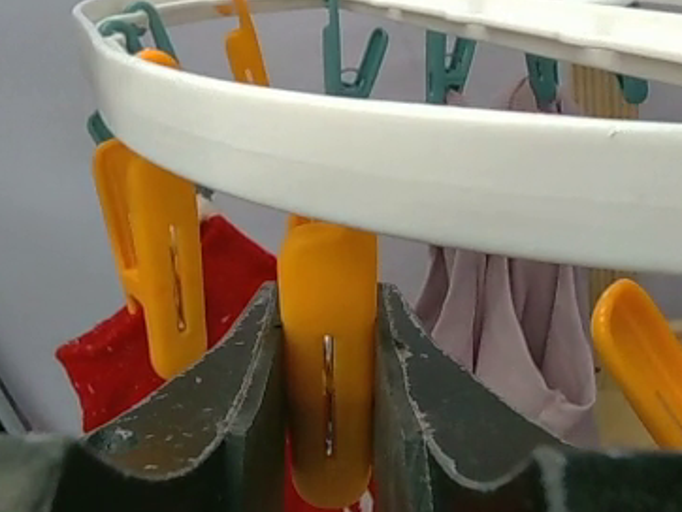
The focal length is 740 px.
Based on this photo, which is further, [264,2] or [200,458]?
[264,2]

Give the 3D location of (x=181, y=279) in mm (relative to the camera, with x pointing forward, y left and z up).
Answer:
(167, 36, -5)

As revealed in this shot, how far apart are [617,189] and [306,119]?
0.039 metres

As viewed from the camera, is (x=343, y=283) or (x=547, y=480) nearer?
(x=547, y=480)

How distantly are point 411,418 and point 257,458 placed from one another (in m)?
0.021

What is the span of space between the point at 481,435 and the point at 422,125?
0.118 feet

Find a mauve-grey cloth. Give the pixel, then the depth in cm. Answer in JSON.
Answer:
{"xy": [503, 326], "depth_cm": 48.0}

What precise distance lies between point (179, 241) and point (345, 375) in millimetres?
61

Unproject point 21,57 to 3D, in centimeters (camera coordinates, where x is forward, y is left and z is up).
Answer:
(53.1, 23.3, 14.5)

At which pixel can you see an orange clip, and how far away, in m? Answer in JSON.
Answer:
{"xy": [328, 373], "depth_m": 0.120}

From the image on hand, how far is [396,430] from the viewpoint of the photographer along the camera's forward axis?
0.086 meters

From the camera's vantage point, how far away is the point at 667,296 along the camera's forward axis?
0.666m

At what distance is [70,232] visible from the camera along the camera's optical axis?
61.6cm

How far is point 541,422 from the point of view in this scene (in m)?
0.498

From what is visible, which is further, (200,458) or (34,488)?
(200,458)

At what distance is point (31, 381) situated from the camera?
2.305ft

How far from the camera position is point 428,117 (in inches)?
3.42

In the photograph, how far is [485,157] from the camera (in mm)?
86

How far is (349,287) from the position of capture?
113 mm
